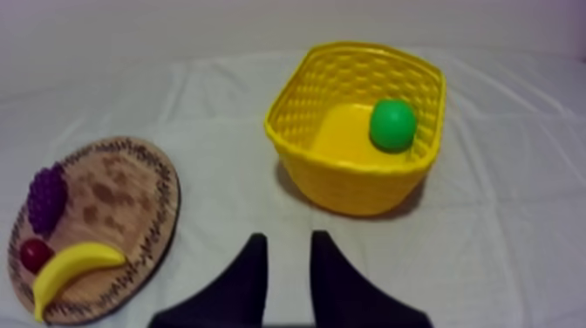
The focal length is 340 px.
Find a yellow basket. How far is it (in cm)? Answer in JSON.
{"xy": [349, 187], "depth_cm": 32.6}
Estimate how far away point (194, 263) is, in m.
0.356
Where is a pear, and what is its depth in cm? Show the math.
Position in the image: (393, 125)
Opposite edges: (393, 99), (393, 153)
Span in the image = 153 − 99 = 54 px
Physical span ≈ 6.9 cm
Depth = focal length × physical span ÷ span in the image = 340 × 6.9 ÷ 54 = 43.4 cm
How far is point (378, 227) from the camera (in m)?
0.374
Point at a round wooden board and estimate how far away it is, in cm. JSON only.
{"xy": [113, 187], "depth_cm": 43.1}
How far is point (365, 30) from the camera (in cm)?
58.9
